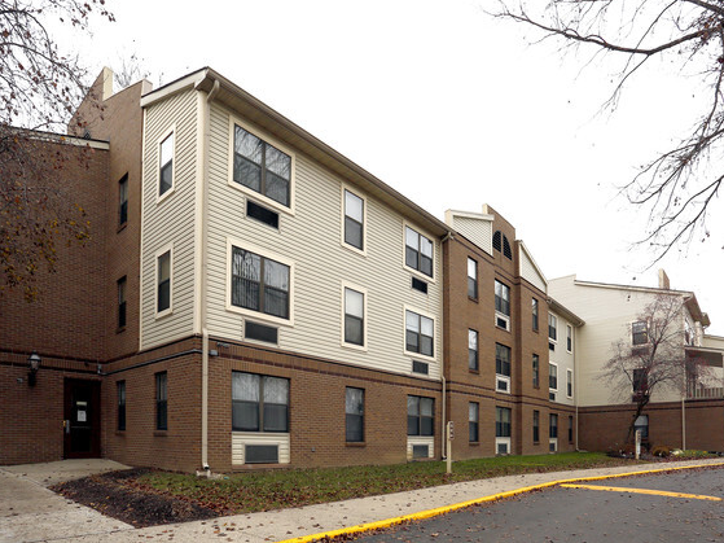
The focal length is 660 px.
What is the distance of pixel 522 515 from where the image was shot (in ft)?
37.1

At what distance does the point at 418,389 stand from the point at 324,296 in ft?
20.3

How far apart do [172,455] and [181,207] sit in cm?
563

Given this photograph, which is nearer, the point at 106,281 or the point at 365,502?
the point at 365,502

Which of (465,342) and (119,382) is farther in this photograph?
(465,342)

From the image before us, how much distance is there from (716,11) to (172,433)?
42.3 ft

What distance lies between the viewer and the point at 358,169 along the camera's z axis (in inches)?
770

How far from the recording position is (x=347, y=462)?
60.9 ft

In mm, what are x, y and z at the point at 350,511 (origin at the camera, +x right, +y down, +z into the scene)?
(-193, 4016, 10975)

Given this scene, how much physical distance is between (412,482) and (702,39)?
37.8 ft

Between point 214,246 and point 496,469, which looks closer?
point 214,246

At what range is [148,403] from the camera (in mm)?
15978

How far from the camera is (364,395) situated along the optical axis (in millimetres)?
19832

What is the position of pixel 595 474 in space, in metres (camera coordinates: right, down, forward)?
(6.98, 6.09, 19.35)

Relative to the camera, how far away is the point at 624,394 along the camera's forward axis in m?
39.9

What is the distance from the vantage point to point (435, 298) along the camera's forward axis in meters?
24.7

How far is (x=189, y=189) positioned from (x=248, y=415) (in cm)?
543

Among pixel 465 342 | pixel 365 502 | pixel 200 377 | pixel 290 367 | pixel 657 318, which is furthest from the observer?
pixel 657 318

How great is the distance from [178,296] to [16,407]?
5530 millimetres

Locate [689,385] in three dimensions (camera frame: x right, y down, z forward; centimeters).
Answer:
(1885, 656, 3701)

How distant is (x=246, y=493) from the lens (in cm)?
1214

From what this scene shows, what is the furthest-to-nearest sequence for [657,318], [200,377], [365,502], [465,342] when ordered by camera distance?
[657,318]
[465,342]
[200,377]
[365,502]

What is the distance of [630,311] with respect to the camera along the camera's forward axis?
41.7 metres
